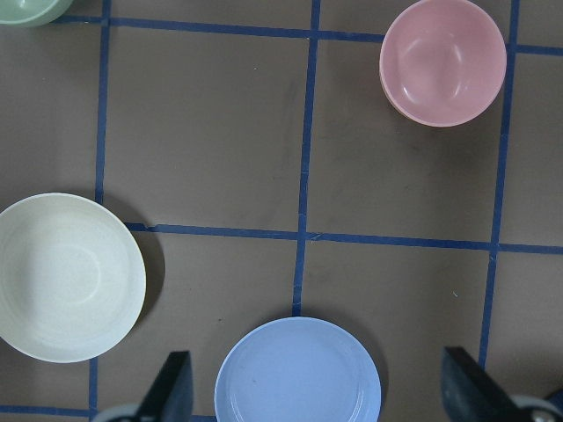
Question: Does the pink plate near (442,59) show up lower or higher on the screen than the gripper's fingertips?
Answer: The pink plate near (442,59) is higher in the shot.

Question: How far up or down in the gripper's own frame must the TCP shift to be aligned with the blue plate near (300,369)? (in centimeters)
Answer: Go 18 cm down.

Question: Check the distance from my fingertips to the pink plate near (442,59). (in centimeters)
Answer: About 43 cm.

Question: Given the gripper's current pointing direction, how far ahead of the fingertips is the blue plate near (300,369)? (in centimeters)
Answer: Something like 33 cm.

